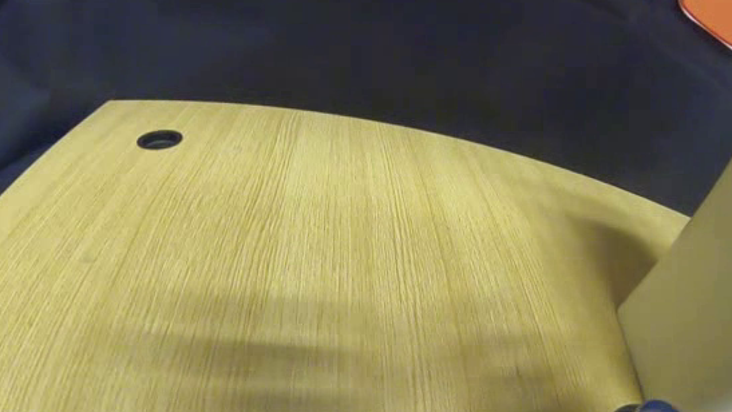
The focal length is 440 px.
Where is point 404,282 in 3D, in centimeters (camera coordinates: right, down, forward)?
(3.4, 7.4, 36.3)

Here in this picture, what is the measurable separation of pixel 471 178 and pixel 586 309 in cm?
24.1

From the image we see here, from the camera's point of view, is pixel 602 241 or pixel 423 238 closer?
pixel 423 238

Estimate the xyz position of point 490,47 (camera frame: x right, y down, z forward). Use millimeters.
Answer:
(164, -251, 525)

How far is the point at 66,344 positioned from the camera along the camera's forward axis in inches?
8.97

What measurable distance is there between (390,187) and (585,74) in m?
0.36

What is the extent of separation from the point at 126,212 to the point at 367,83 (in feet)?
1.19

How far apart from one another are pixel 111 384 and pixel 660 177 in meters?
0.88

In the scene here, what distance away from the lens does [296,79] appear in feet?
1.86

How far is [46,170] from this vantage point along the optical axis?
1.311ft

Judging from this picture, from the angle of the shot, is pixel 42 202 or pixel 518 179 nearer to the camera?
pixel 42 202

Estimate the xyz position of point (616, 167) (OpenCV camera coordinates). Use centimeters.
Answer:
(43.5, -10.7, 66.9)

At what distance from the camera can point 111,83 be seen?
52.4cm

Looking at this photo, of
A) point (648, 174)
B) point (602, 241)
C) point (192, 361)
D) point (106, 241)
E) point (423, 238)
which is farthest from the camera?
point (648, 174)

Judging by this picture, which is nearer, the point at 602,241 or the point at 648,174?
the point at 602,241

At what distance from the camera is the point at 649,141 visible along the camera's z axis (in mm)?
614

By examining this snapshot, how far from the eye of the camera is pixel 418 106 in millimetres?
603

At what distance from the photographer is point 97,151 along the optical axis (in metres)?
0.45

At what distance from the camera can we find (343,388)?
253 millimetres

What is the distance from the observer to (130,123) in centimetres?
50.5

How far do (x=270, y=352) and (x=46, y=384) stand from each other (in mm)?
160

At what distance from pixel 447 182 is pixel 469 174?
0.05 m

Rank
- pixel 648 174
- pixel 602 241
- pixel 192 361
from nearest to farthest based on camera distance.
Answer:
1. pixel 192 361
2. pixel 602 241
3. pixel 648 174
